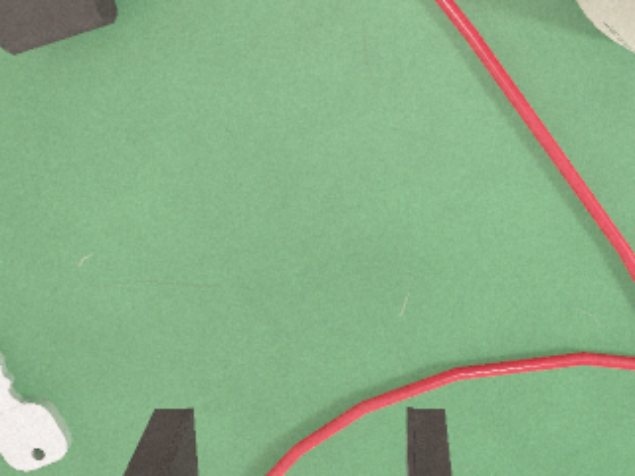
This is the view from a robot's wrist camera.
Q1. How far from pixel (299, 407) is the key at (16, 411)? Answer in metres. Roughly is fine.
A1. 0.08 m

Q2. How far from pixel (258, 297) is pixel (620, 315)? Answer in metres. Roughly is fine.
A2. 0.09 m

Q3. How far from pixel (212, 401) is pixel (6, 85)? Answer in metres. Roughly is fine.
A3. 0.10 m

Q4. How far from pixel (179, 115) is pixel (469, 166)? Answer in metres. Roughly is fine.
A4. 0.07 m

